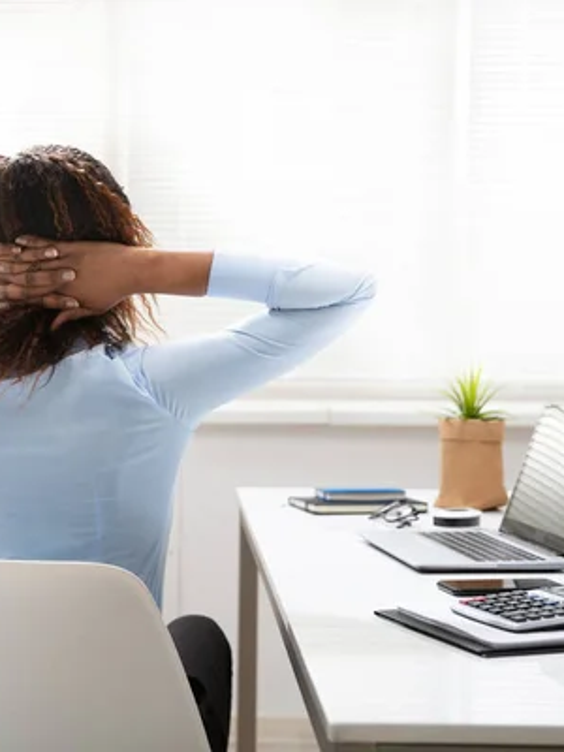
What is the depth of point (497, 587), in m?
1.459
